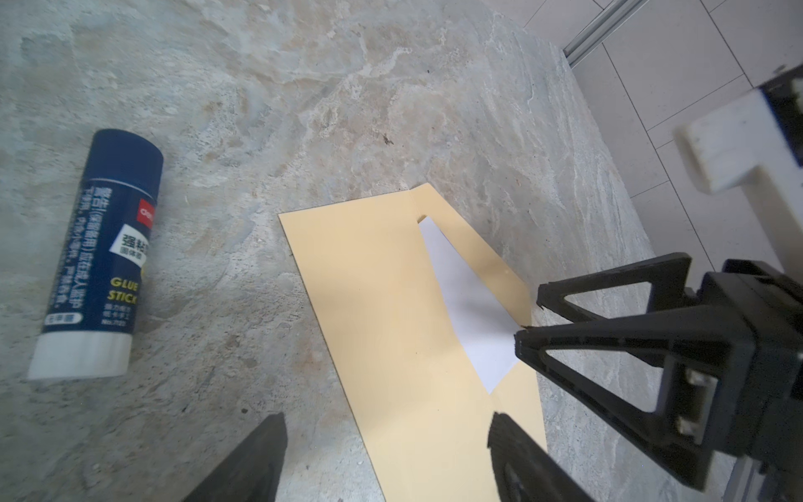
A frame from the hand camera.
Q: Assuming the lens faces south, is the dark blue glue stick at column 85, row 339 west or east of the plain tan paper envelope at column 422, row 403?
A: east
Q: If I nudge the dark blue glue stick at column 85, row 339 away from the plain tan paper envelope at column 422, row 403, which way does it travel in the photo, right or left?
A: left
Q: Does reaching the dark blue glue stick at column 85, row 339 with the camera take a longer move than reaching the plain tan paper envelope at column 422, row 403?
A: no
